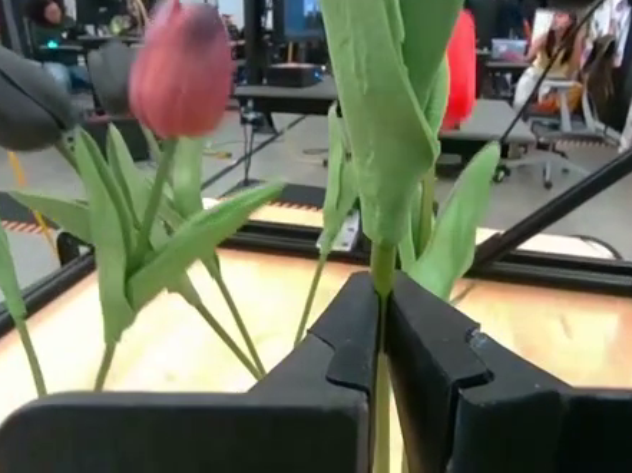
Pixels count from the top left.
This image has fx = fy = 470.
Would you mind estimating how wide the red tulip at x=179, y=86 is, in inches? Digits only.
=> 1.3
Along whichever side is longest, how long is the red tulip at x=179, y=86, in inches? Digits only.
=> 1.8
If you measured straight from the red tulip at x=179, y=86 to the thin stem at x=164, y=166 with a ruler, what would you get, in inches? Digits only.
=> 1.4
